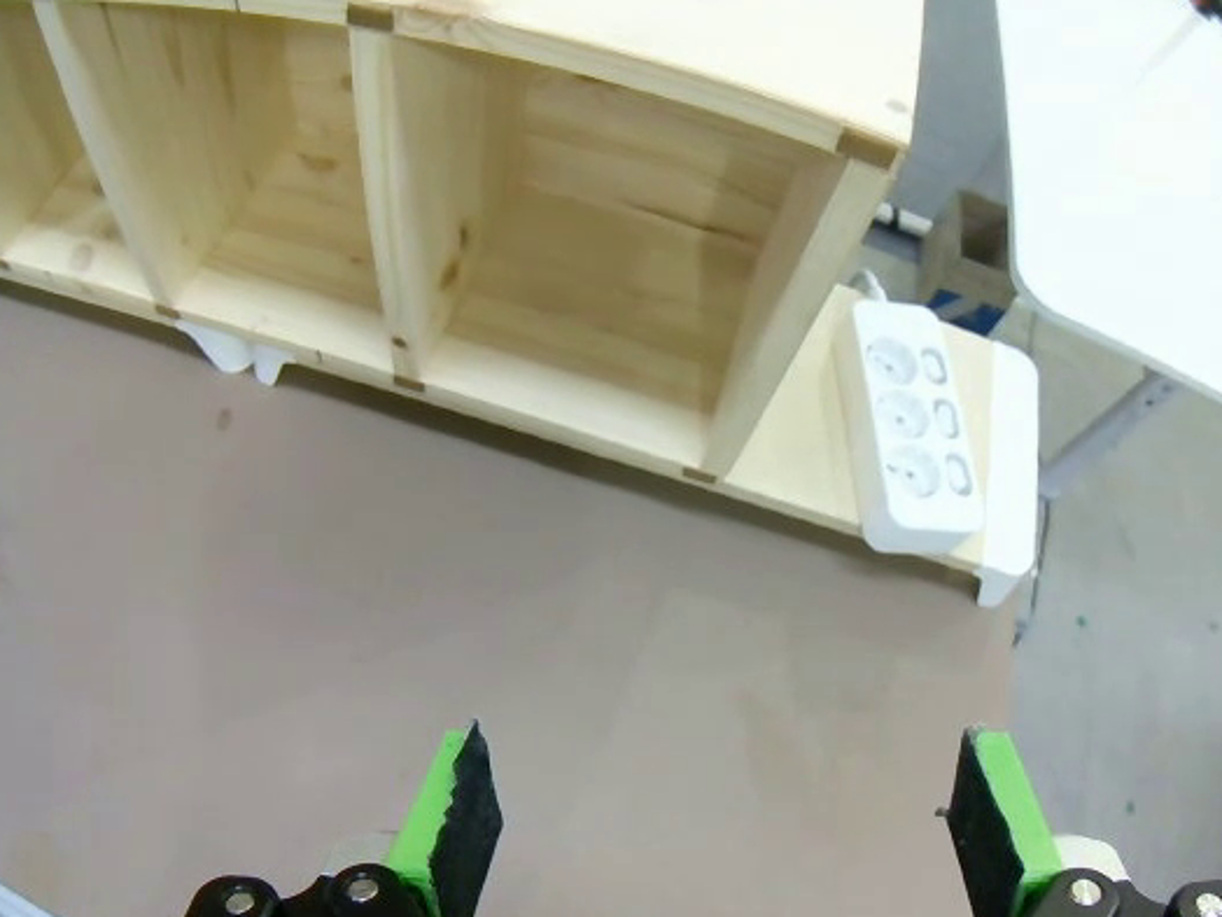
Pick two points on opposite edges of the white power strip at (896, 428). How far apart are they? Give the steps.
True size ≈ 7.9 cm
Edge pixels: (849, 436), (962, 417)
Size in pixels = sqrt((962 - 849)^2 + (436 - 417)^2) = 115 px
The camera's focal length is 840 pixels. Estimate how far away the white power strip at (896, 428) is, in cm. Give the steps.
Depth = focal length * true size / size in pixels = 840 * 7.9 / 115 = 57.7 cm
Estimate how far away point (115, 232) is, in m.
0.491
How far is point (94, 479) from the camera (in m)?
0.490
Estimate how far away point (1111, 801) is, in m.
1.535
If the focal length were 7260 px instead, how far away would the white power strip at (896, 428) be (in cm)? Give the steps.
Depth = focal length * true size / size in pixels = 7260 * 7.9 / 115 = 498.7 cm
